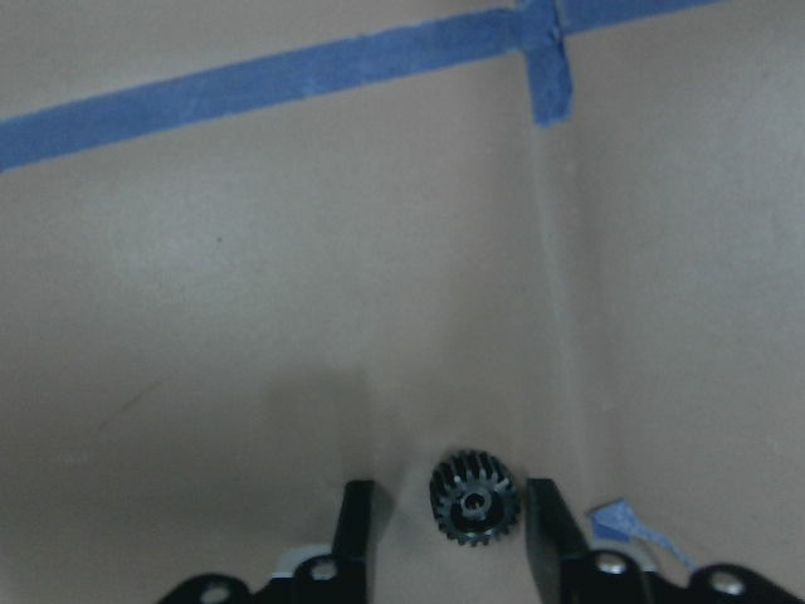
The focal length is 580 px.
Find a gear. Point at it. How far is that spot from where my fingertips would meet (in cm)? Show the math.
Where the fingertips would meet: at (451, 513), depth: about 16.0 cm
Gear: at (473, 491), depth: about 14.6 cm
Ahead = object depth - fingertip depth = 14.6 - 16.0 = -1.4 cm
Right of the fingertips: about 0.4 cm
Down from the fingertips: about -1.1 cm
Distance = sqrt(ahead^2 + right^2 + down^2) = sqrt((-1.4)^2 + 0.4^2 + (-1.1)^2) = 1.8 cm
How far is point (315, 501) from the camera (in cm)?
15.2
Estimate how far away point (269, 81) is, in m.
0.126
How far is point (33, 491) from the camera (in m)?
0.144
